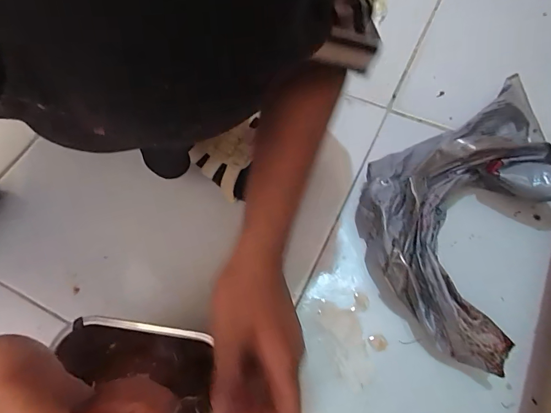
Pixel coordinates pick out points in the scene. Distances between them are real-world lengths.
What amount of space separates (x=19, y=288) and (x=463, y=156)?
1.663 ft

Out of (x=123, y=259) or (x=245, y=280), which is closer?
(x=245, y=280)

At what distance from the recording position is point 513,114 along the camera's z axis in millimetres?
426

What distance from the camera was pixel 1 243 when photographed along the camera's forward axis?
439mm

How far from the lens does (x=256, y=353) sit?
0.828ft

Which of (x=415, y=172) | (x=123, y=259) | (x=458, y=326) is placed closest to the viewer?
(x=458, y=326)

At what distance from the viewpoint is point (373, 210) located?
38.5 cm

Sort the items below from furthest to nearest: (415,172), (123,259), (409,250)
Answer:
(123,259)
(415,172)
(409,250)

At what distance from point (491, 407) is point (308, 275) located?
200mm

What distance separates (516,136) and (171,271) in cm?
44.0

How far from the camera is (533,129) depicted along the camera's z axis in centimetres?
43.9

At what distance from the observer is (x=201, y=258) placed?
0.450 meters

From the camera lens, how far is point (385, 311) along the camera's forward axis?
0.374m

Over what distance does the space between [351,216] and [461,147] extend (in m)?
0.136

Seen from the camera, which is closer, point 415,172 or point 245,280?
point 245,280

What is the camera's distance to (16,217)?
0.450 meters

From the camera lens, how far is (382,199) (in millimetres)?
379

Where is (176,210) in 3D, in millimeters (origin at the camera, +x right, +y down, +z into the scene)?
(-122, 4, 460)

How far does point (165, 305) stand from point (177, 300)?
0.015m

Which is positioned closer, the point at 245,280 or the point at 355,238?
the point at 245,280

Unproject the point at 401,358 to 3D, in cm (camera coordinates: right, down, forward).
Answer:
(12.1, 14.6, 35.7)

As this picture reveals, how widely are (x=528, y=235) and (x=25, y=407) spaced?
1.455ft

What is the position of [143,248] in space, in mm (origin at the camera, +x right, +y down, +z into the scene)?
(-159, 51, 454)
